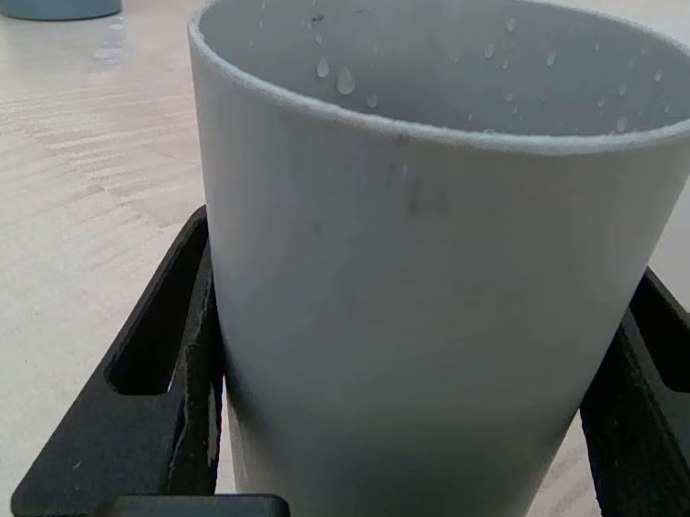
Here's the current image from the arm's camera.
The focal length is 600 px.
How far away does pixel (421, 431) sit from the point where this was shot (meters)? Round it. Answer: It's 0.09 meters away.
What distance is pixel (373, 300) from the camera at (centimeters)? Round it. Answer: The depth is 7 centimeters.
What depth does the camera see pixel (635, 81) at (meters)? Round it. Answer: 0.10 meters.
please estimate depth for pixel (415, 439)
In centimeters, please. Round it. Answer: 9 centimeters.
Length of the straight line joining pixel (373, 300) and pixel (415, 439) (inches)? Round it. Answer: About 1 inch, straight-line.
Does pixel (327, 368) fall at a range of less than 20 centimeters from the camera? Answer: Yes.
